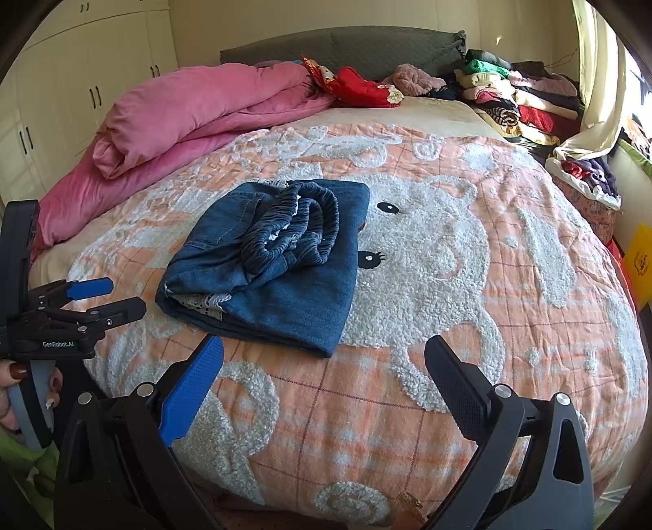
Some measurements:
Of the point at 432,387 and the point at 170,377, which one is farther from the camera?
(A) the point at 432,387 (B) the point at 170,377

(A) the point at 432,387

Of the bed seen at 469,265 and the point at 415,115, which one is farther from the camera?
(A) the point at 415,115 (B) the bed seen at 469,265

(A) the point at 415,115

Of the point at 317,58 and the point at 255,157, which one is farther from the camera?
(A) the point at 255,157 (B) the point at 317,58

(B) the point at 317,58

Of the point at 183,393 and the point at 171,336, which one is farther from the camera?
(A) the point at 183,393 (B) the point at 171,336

(B) the point at 171,336

